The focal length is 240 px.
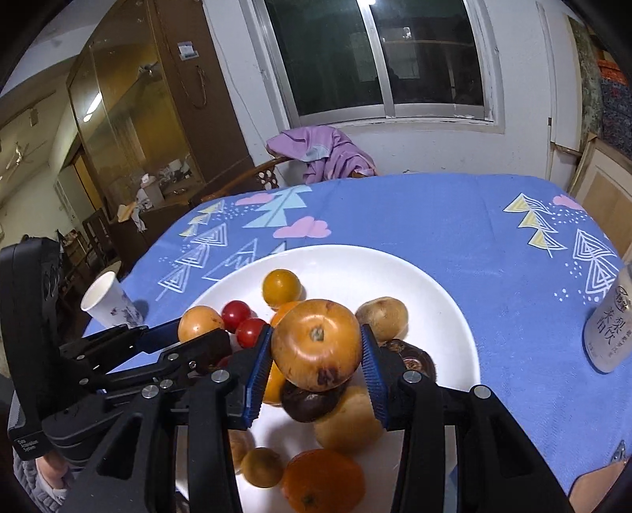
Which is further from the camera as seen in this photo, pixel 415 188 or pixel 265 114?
pixel 265 114

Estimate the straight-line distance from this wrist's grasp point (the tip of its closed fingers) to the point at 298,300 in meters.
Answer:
0.108

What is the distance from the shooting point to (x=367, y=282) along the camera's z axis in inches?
8.70

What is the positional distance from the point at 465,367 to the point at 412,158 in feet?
3.818

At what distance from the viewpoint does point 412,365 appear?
0.455 feet

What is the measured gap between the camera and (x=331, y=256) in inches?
9.52

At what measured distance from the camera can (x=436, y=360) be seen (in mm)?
150

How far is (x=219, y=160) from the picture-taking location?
42.37 inches

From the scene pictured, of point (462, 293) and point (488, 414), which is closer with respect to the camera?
point (488, 414)

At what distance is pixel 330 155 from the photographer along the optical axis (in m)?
0.870

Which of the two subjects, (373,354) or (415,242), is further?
(415,242)

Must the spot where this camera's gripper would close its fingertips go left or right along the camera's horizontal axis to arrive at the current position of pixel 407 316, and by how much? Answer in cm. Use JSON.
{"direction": "right", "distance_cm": 6.2}

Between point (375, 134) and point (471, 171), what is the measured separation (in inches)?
20.49

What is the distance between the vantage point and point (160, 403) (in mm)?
57

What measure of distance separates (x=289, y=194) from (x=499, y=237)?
0.359m

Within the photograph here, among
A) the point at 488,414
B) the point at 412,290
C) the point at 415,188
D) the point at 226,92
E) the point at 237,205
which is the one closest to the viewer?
the point at 488,414

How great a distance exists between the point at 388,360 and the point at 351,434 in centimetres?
6.0

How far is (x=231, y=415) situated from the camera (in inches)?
2.42

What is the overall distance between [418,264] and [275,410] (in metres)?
0.198

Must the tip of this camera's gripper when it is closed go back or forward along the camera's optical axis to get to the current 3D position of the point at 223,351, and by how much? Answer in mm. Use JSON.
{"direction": "forward", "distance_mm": 25}

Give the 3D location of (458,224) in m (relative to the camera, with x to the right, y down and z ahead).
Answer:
(0.182, -0.058, 0.274)

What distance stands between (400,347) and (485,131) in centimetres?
121.6

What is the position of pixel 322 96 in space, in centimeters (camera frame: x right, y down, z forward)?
(2.4, -95.2, 109.0)

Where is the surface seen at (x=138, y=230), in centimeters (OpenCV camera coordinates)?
(-105.4, -22.8, 113.3)

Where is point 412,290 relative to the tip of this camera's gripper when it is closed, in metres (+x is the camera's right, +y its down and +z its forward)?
(0.077, -0.019, 0.061)

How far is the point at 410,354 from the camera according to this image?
144 millimetres

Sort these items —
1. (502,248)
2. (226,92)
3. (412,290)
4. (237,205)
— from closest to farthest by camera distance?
(412,290) < (502,248) < (237,205) < (226,92)
